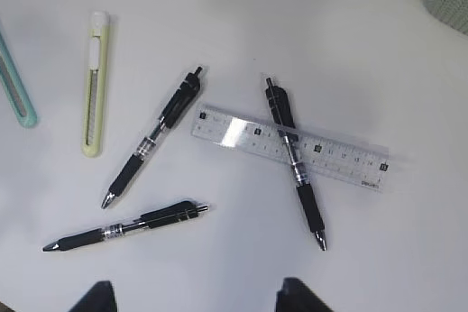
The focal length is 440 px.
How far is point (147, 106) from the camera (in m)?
0.389
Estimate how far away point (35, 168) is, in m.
0.403
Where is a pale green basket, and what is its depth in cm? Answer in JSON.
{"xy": [463, 15], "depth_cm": 32.0}
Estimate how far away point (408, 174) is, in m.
0.347
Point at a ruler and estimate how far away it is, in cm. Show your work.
Location: (359, 164)
Endpoints: (196, 117), (387, 172)
Size in the image = sqrt((387 - 196)^2 + (172 - 117)^2) = 199 px
True size: about 16.0 cm
Distance = focal length * true size / size in the image = 440 * 16.0 / 199 = 35.4 cm
